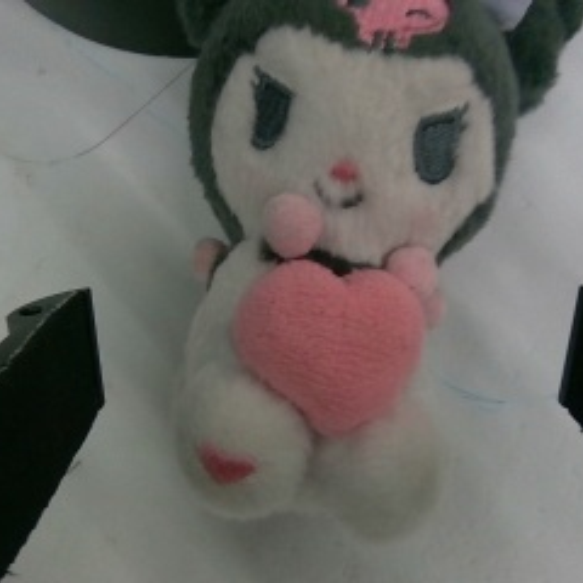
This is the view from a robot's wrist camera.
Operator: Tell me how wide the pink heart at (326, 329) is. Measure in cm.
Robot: 2.6
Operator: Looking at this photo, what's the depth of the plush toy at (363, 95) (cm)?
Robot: 8.1
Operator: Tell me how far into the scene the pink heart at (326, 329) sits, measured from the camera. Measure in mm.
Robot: 77
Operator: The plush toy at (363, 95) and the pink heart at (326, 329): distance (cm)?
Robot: 3.6
